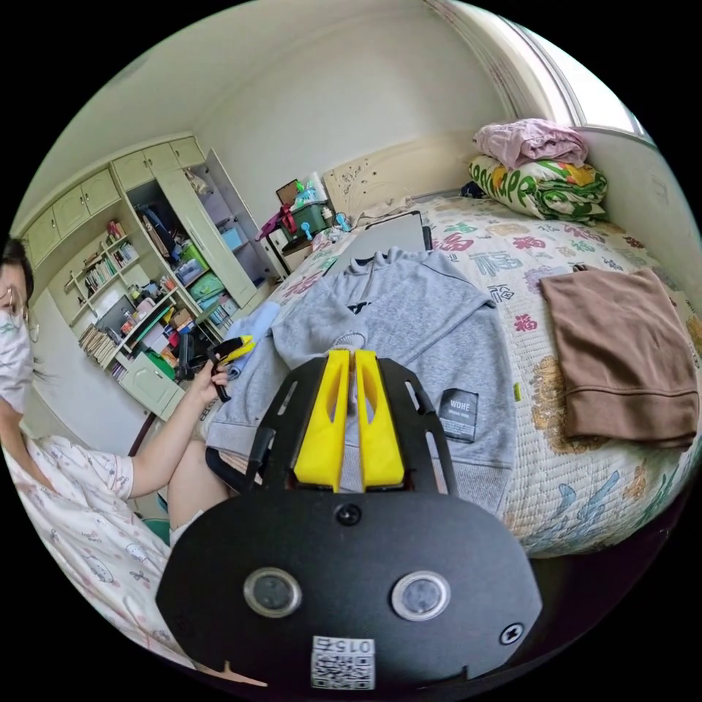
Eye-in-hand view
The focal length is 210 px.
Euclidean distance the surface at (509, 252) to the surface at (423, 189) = 174.9 cm.
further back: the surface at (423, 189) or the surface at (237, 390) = The surface at (423, 189).
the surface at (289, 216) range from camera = 192.4 cm.
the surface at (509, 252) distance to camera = 51.8 cm.
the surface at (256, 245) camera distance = 269.3 cm.
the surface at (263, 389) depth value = 48.4 cm.
